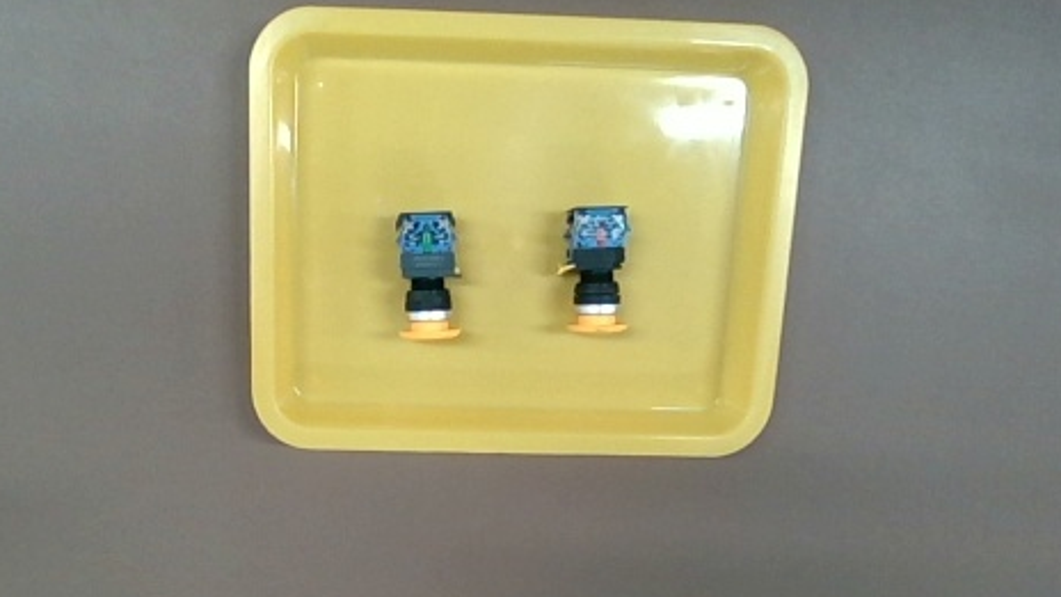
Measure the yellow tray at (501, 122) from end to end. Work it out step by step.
True size ≈ 33.0 cm
Edges: (251, 225), (786, 243)
Size in the image = √((786 − 251)² + (243 − 225)²) = 535 px
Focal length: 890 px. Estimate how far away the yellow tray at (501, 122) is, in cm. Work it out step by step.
Distance from the camera = focal length × true size ÷ size in the image = 890 × 33.0 ÷ 535 = 54.9 cm
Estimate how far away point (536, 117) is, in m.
0.55
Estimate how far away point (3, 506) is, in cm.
59.1
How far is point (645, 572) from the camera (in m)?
0.61
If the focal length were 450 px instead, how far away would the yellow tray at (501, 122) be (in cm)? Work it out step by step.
Distance from the camera = focal length × true size ÷ size in the image = 450 × 33.0 ÷ 535 = 27.8 cm
